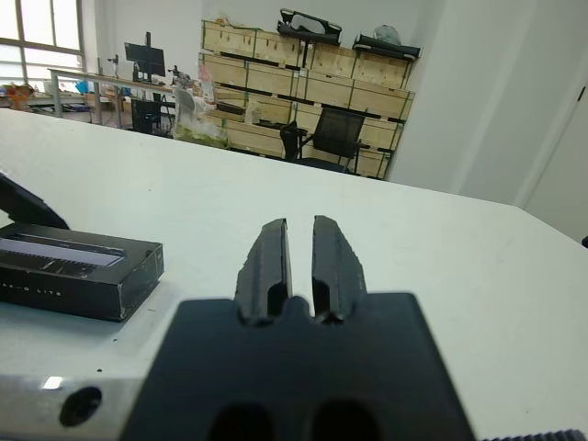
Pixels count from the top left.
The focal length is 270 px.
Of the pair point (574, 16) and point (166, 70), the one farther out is point (166, 70).
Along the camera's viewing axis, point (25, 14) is 3.1 m out.
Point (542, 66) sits 2.1 m from the camera.
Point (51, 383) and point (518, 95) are 3.0 m apart.
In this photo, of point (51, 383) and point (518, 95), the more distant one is point (518, 95).
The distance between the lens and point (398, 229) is 0.4 m.
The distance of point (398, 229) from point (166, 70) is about 3.8 m.
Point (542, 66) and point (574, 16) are 0.4 m apart.
